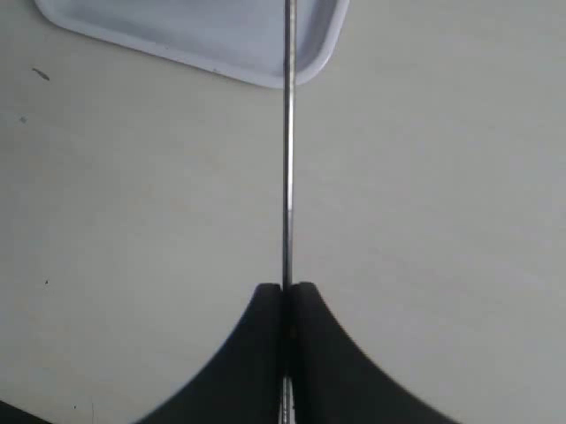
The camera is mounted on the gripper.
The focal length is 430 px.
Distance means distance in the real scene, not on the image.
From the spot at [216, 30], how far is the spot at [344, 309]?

A string stretched from the spot at [216, 30] to the spot at [344, 309] would measure 18 centimeters.

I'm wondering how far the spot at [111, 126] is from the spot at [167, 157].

The segment joining the spot at [167, 157] and the spot at [111, 126] has a length of 4 centimeters.

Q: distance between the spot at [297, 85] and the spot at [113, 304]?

The vector from the spot at [297, 85] to the spot at [113, 304] has a length of 18 centimeters.

